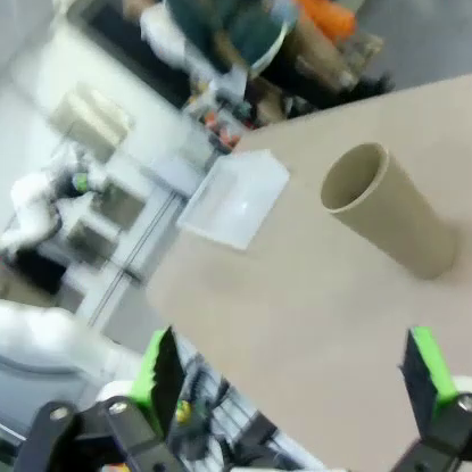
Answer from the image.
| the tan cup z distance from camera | 38.6 cm |
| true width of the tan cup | 6.9 cm |
